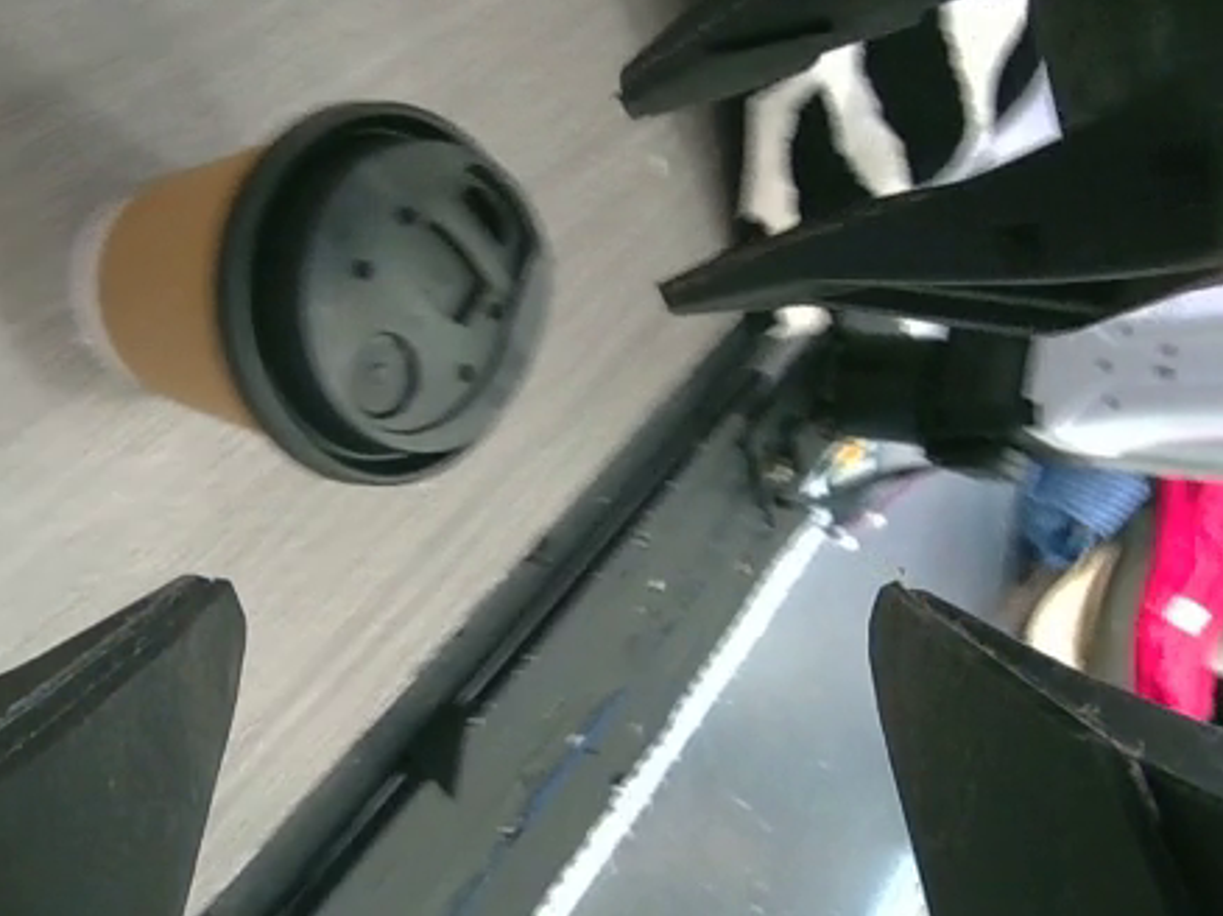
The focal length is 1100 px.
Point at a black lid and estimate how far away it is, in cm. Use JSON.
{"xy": [386, 269], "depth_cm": 24.0}
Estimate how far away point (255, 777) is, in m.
0.362
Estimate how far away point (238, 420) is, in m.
0.257
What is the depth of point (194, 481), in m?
0.331
